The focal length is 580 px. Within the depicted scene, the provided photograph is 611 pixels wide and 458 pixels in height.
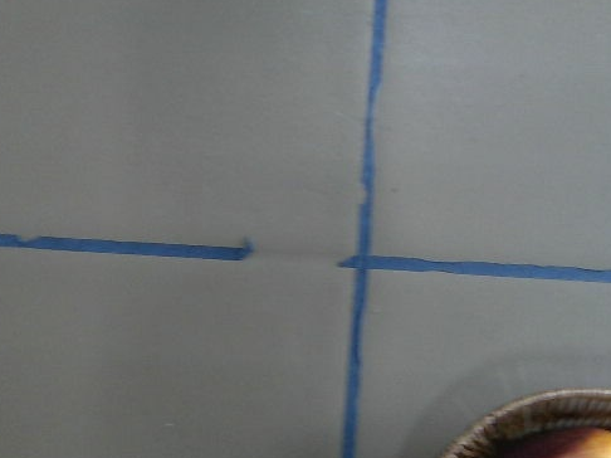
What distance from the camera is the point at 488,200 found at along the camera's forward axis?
0.449m

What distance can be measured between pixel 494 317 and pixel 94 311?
0.304 m

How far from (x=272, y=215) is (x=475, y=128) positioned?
0.573 feet

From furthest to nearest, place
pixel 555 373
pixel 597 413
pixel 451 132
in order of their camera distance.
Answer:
pixel 451 132 → pixel 555 373 → pixel 597 413

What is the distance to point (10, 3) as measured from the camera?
0.494 metres

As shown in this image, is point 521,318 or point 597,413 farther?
point 521,318

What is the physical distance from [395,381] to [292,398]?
3.04 inches

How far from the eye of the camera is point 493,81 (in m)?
0.464

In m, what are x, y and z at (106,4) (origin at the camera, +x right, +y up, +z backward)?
(-0.169, 0.190, -0.489)

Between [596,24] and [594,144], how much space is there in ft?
0.331

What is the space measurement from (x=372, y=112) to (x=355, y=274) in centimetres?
13.1

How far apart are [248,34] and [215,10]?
36 mm

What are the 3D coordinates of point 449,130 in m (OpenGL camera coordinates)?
(0.114, 0.078, -0.459)

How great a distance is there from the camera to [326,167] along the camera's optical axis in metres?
0.459

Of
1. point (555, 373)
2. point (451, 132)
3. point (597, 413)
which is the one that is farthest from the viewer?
point (451, 132)

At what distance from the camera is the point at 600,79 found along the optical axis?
0.461 metres

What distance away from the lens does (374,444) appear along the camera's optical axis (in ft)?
1.392

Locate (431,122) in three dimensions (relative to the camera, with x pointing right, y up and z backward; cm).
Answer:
(10.0, 8.4, -46.1)

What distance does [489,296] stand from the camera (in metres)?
0.438

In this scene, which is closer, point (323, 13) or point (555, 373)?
point (555, 373)

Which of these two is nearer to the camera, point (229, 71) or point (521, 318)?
point (521, 318)

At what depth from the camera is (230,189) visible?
45.9cm

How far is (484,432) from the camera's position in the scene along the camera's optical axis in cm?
38.2
